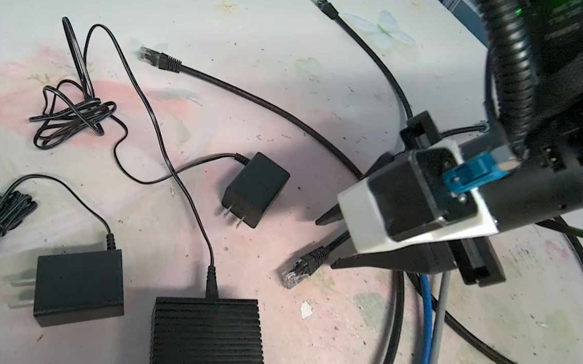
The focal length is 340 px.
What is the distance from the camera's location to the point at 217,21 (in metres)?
0.426

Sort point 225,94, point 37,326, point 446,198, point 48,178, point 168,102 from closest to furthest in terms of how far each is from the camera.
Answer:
1. point 446,198
2. point 37,326
3. point 48,178
4. point 168,102
5. point 225,94

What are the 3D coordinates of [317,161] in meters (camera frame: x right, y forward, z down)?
(0.022, 0.357, -0.018)

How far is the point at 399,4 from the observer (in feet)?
2.122

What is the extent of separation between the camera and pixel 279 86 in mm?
402

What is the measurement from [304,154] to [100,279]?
0.222m

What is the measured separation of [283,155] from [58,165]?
0.656 feet

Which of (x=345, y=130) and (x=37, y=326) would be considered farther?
(x=345, y=130)

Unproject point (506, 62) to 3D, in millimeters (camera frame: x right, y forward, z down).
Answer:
(56, 104, -30)

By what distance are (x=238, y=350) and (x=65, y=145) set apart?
0.671ft

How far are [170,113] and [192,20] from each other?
0.154 m

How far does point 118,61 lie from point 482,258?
34.3 centimetres

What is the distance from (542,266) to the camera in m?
0.398

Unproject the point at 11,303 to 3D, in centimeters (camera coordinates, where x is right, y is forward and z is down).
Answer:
(-17.5, 18.5, 7.0)

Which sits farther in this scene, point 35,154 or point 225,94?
point 225,94

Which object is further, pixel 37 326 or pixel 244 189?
pixel 244 189

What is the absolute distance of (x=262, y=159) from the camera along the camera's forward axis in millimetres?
295

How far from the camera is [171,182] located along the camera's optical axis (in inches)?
10.92

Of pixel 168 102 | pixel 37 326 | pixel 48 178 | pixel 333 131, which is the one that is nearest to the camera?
pixel 37 326

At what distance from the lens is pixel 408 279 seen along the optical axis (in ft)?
1.049

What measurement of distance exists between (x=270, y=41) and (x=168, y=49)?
138 mm

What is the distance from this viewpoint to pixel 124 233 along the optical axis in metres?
0.237

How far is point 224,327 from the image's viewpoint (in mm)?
205
